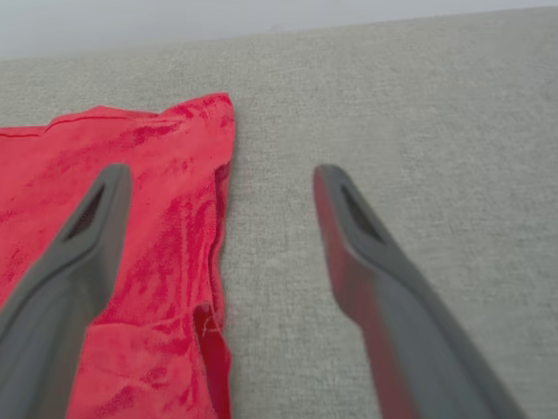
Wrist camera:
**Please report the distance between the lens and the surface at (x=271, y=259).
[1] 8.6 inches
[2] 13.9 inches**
1

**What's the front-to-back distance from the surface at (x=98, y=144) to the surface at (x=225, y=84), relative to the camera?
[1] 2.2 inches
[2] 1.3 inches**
1

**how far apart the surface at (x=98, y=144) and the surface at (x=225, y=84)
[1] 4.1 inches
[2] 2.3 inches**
1

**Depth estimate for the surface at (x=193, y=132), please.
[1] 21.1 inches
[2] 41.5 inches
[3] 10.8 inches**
3

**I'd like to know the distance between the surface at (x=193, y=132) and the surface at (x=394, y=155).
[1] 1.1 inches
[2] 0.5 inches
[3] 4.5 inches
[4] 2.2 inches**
3

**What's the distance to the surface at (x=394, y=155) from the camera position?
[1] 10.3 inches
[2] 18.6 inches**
1

